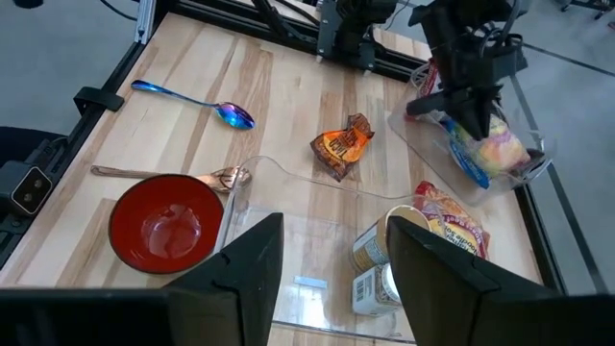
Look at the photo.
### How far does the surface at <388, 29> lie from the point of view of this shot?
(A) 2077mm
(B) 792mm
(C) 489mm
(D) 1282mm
B

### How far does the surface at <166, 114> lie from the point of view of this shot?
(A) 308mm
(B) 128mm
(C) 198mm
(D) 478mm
D

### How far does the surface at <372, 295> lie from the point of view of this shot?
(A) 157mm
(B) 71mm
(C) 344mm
C

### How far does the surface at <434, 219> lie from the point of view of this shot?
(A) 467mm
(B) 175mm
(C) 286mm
A

